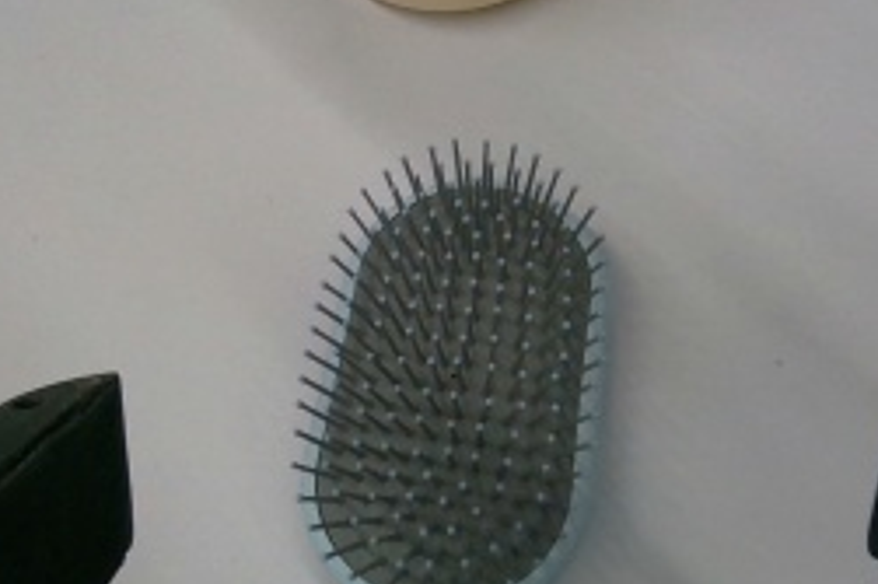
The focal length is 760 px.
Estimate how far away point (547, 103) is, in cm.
23.5
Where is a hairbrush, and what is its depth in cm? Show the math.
Position in the image: (452, 400)
Edges: (304, 442), (590, 463)
Apparent size = √((590 - 304)² + (463 - 442)²) = 287 px
Real size ≈ 7.1 cm
Distance = focal length × real size / apparent size = 760 × 7.1 / 287 = 18.8 cm
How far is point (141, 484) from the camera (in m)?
0.210
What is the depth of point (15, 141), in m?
0.259
